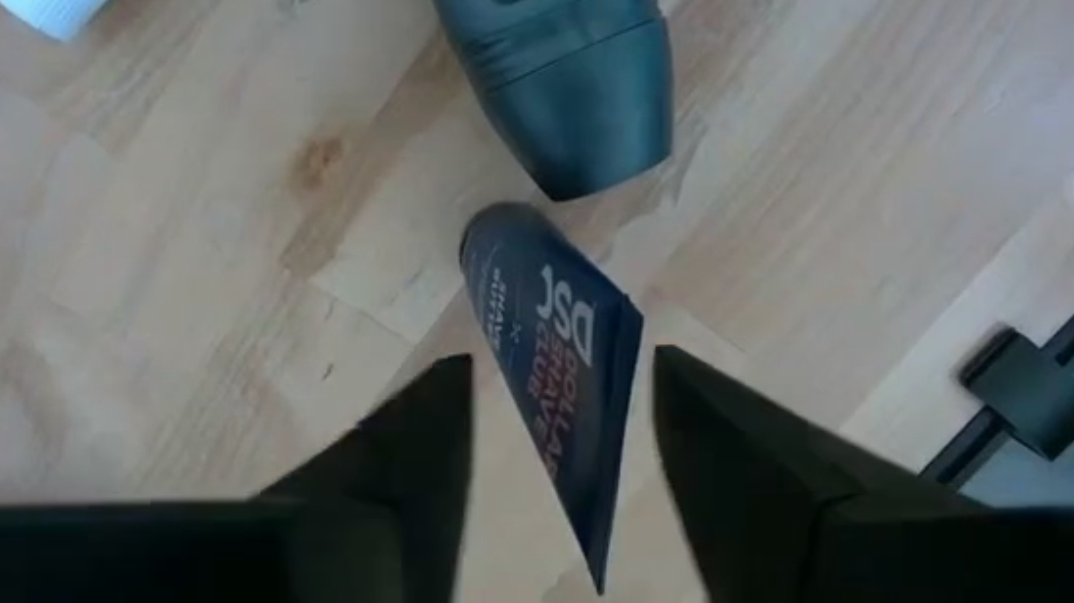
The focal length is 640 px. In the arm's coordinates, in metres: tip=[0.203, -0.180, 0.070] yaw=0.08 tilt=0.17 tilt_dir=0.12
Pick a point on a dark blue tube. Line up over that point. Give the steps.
Dark blue tube: pixel (542, 339)
Where the gripper would land: (558, 367)
Error right in the picture: about -0.002 m
Error up in the picture: about 0.003 m
Picture right, in the arm's axes = (cos(yaw), sin(yaw)) = (cos(0.08), sin(0.08)) = (0.997, 0.080)
Picture up, in the arm's axes = (-sin(yaw), cos(yaw)) = (-0.080, 0.997)
Move = error right * picture right + error up * picture up = -0.002 * (0.997, 0.080) + 0.003 * (-0.080, 0.997) = (-0.002, 0.003) m
Goal = tip + move = (0.203, -0.180) + (-0.002, 0.003) = (0.201, -0.177) m
Distance to move = sqrt((-0.002)^2 + 0.003^2) = 0.004 m
Lined up to begin with (within 0.02 m)? 0.004 < 0.02, so yes
